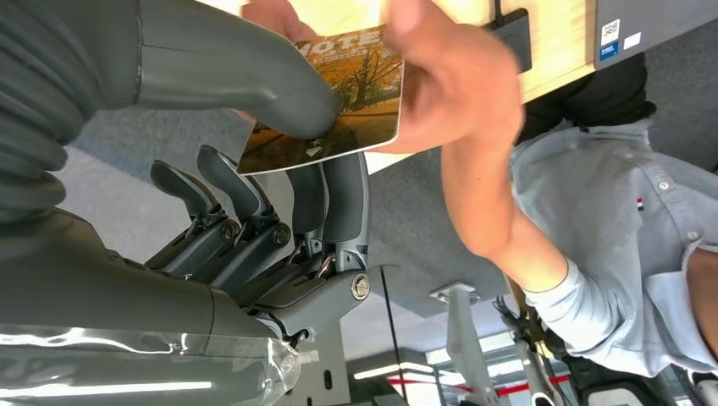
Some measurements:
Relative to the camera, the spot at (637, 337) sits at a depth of 0.52 m.
